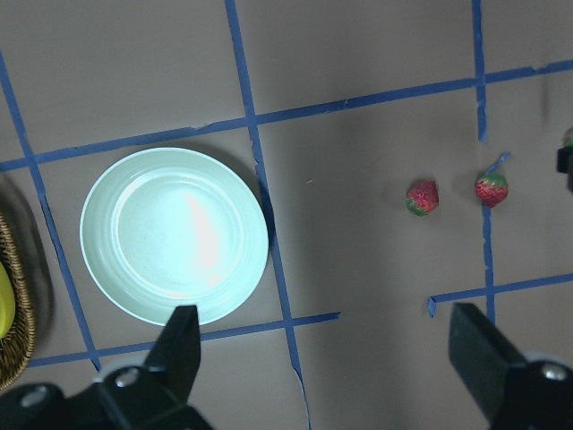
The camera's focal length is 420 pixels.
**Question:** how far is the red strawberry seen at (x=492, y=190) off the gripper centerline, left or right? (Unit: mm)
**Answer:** Right by 186 millimeters.

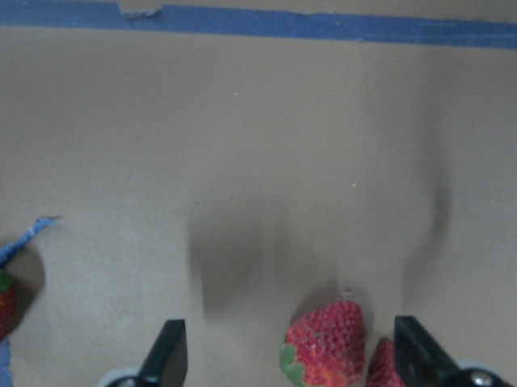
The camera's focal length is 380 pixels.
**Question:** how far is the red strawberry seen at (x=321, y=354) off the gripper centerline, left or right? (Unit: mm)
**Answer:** Right by 12 millimeters.

